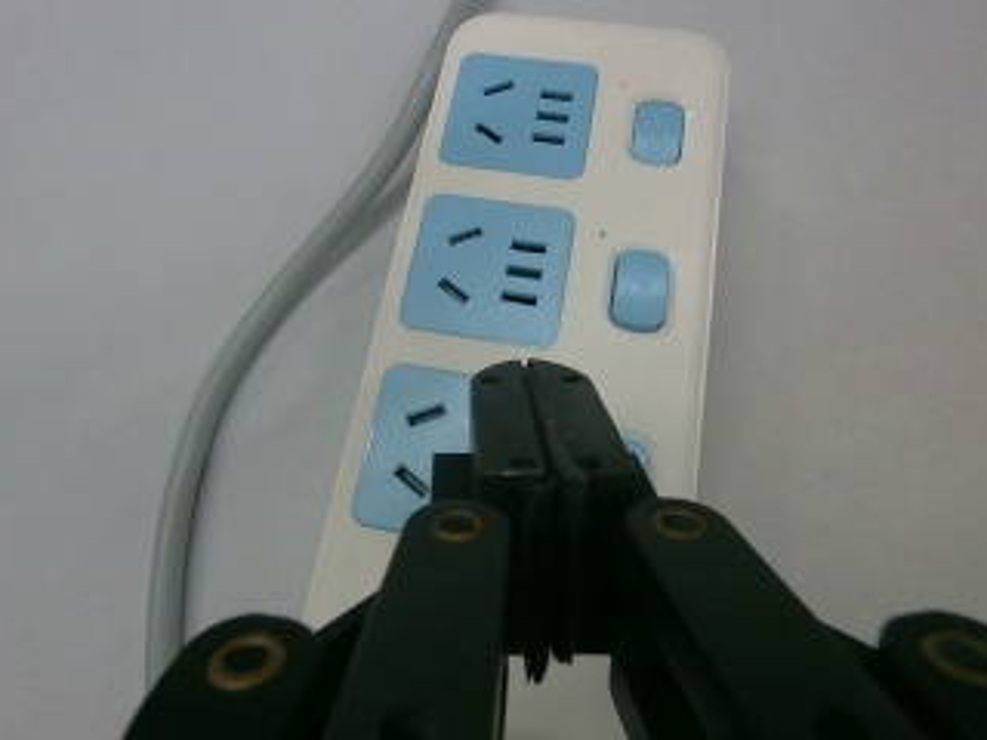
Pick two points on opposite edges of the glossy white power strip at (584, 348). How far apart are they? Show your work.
Real size ≈ 7.0 cm
Opposite edges: (383, 302), (701, 375)
Size in the image = √((701 − 383)² + (375 − 302)²) = 326 px
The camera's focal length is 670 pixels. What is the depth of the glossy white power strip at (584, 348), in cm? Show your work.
Distance = focal length × real size / size in the image = 670 × 7.0 / 326 = 14.4 cm
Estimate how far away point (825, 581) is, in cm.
15.1
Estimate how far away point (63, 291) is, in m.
0.188
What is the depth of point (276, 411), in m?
0.172
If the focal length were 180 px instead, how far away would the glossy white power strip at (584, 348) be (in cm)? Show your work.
Distance = focal length × real size / size in the image = 180 × 7.0 / 326 = 3.9 cm
